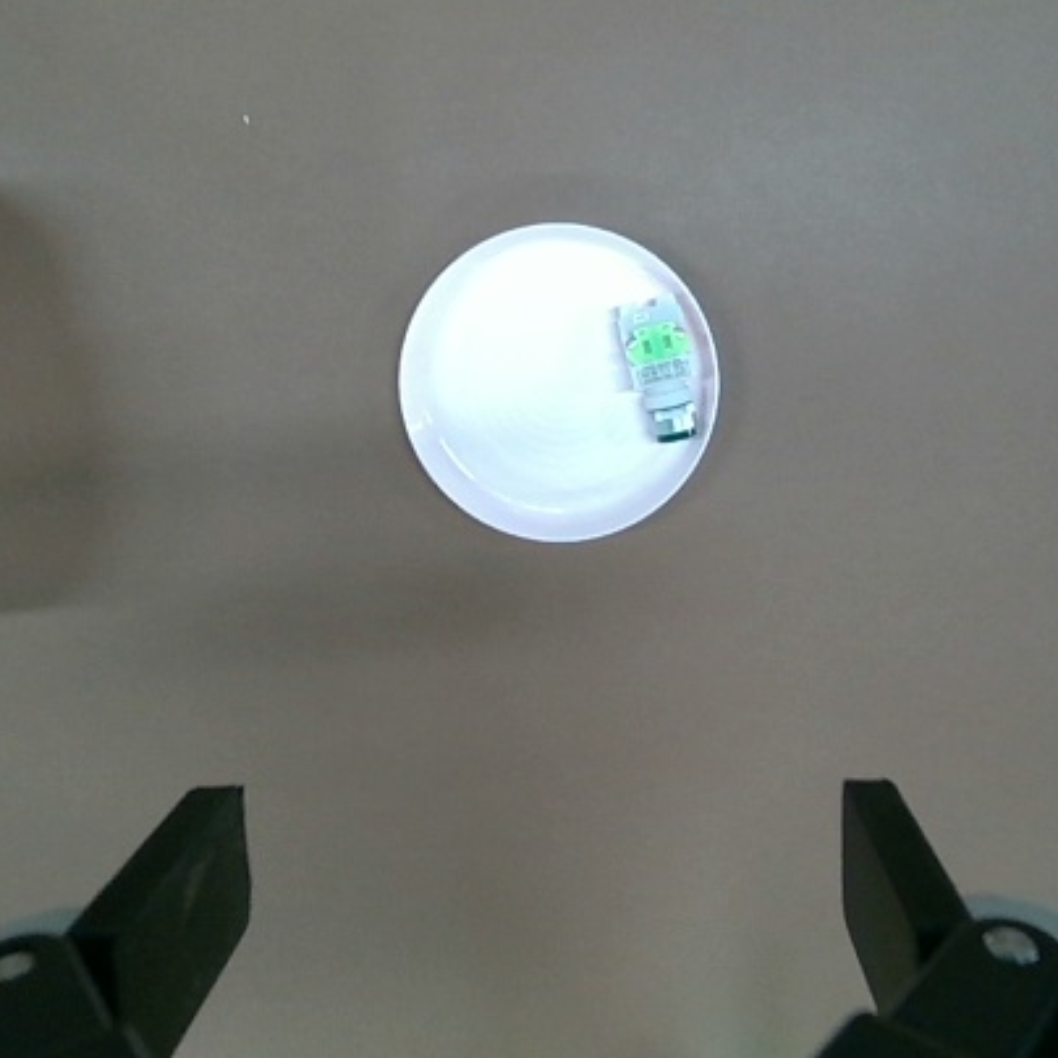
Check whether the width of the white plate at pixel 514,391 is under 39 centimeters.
yes
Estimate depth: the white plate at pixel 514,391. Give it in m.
About 0.599 meters from the camera.
